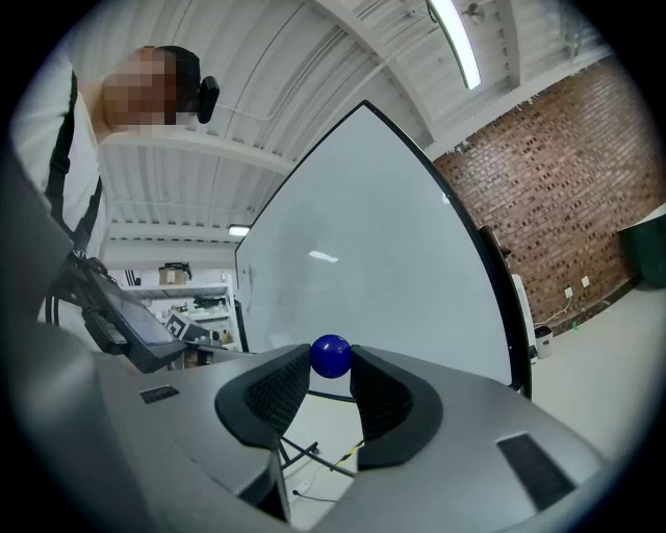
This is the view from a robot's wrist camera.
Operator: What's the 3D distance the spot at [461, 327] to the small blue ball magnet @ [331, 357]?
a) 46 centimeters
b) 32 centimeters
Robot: b
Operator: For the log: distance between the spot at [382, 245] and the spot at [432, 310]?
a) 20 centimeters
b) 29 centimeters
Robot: a
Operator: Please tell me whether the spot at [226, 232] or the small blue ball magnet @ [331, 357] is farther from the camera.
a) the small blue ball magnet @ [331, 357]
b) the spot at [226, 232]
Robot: b
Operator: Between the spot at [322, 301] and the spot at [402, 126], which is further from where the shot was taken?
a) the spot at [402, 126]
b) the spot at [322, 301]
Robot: a
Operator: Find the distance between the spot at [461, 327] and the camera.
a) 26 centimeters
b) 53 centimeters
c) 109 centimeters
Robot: a
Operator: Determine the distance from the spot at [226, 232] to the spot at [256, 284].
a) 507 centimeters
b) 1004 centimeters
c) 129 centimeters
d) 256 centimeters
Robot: d
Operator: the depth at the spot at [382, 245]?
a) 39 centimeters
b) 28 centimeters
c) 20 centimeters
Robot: a
